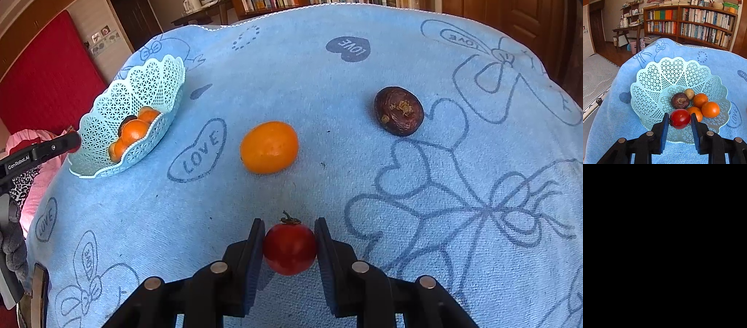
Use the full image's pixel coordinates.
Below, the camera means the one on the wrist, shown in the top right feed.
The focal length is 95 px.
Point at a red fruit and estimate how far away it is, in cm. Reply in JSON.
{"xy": [679, 118], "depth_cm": 11.1}
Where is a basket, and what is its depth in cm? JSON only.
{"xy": [649, 83], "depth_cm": 22.1}
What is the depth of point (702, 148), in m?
0.065
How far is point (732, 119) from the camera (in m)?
0.211
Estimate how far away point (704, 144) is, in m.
0.069
